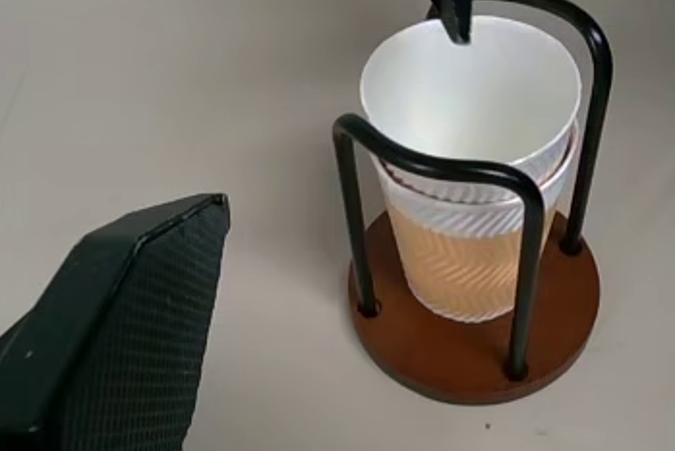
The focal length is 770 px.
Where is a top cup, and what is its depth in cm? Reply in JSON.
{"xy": [498, 97], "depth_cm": 27.3}
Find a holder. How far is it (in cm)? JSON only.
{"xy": [428, 351], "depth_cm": 28.8}
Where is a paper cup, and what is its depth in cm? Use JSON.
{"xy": [459, 248], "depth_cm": 24.6}
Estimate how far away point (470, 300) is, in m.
0.279
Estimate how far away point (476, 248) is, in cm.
24.5
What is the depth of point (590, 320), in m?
0.292
